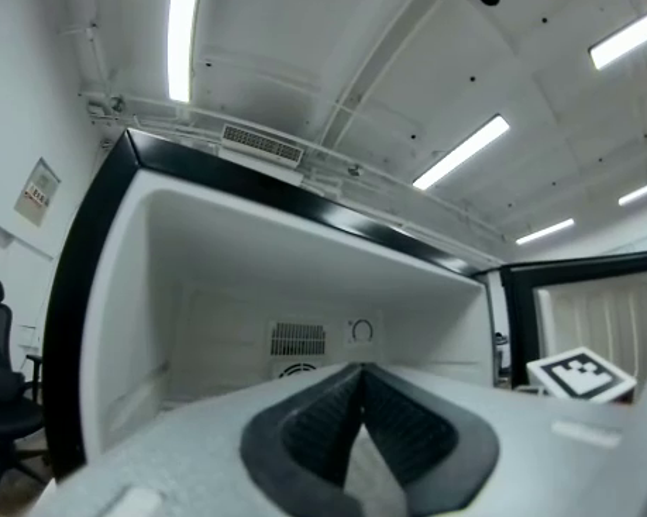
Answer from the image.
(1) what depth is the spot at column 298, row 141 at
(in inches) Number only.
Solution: 78
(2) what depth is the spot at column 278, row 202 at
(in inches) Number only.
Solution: 5
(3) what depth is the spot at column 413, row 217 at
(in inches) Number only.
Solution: 122
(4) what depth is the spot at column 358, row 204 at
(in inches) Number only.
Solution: 102
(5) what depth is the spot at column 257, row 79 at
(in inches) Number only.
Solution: 69
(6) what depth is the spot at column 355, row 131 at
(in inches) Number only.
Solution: 93
